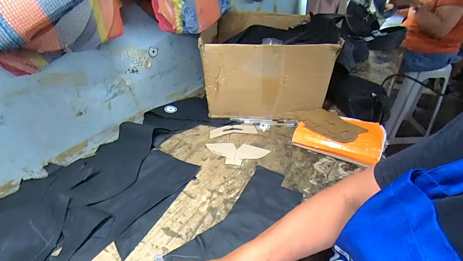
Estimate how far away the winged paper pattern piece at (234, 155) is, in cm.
59.0
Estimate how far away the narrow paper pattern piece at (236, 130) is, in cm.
67.0
